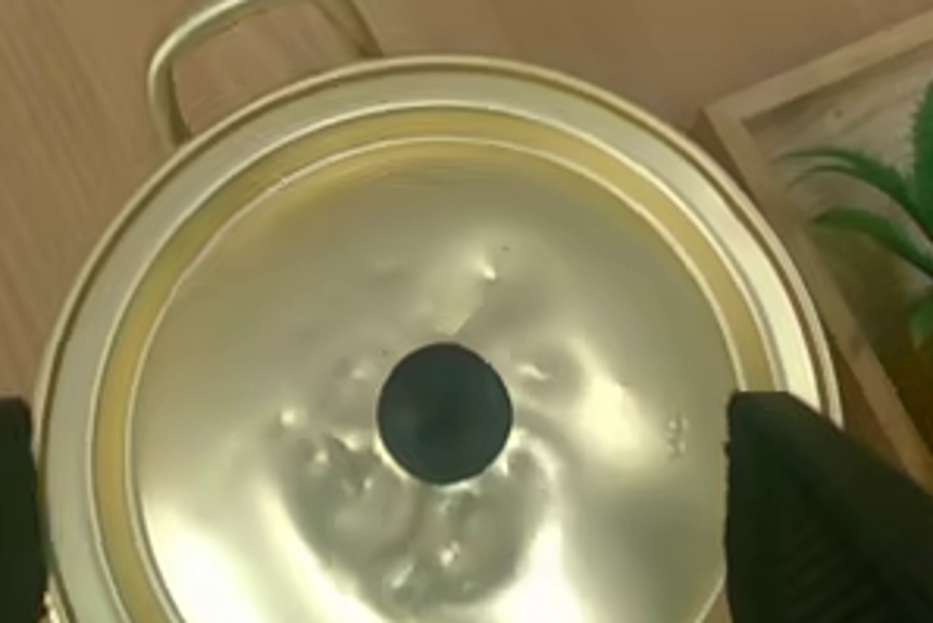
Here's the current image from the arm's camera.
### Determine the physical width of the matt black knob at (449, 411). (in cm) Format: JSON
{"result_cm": 2.8}

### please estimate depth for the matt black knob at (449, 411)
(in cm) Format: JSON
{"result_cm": 25.1}

